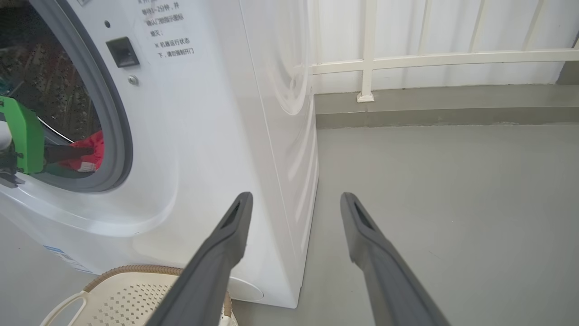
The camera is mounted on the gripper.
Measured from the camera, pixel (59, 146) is thirty-two centimetres away.
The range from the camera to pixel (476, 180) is fifty-nine centimetres.
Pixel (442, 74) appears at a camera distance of ninety centimetres.
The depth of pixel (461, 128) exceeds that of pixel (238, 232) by seventy-one centimetres.
